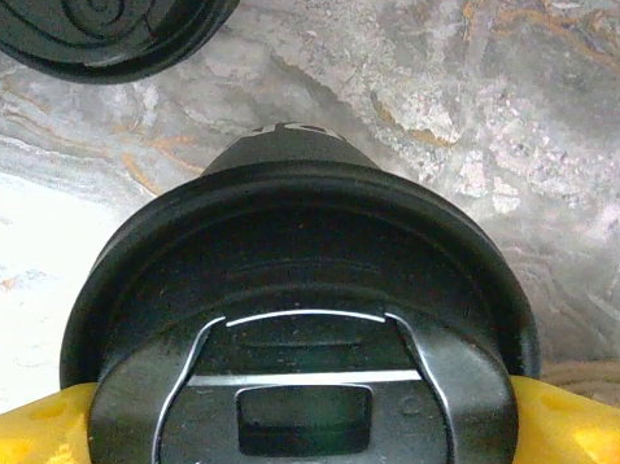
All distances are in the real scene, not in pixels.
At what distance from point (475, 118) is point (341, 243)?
14.6 cm

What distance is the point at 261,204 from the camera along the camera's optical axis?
0.083 m

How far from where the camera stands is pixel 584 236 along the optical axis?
0.224 meters

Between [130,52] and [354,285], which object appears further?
[130,52]

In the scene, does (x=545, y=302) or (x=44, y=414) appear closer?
(x=44, y=414)

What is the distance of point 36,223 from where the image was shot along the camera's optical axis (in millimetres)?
218

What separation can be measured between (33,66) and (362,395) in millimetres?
134

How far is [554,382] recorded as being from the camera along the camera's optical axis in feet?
0.630

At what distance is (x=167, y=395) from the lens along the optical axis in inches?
2.97

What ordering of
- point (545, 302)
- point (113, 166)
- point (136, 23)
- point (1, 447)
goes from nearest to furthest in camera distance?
point (1, 447) < point (136, 23) < point (113, 166) < point (545, 302)

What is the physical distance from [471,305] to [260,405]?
0.038 meters

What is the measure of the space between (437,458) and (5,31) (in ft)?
0.471

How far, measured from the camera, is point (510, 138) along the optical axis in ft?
0.678

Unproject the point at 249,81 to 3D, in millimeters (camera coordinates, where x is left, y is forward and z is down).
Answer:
(24, 197, -59)

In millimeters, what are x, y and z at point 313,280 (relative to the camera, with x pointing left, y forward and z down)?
(0, 72, 7)

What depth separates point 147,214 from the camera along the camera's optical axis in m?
0.083

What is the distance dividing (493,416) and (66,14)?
135mm

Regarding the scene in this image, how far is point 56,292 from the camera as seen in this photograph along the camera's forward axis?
231 mm

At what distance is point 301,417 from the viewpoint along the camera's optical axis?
0.081 m

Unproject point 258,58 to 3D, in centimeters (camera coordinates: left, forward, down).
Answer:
(2.0, 19.3, -6.7)

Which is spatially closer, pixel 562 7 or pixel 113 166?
pixel 562 7

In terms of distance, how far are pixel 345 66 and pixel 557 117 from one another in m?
0.088

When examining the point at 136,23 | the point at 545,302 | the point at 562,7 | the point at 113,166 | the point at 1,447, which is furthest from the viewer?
the point at 545,302
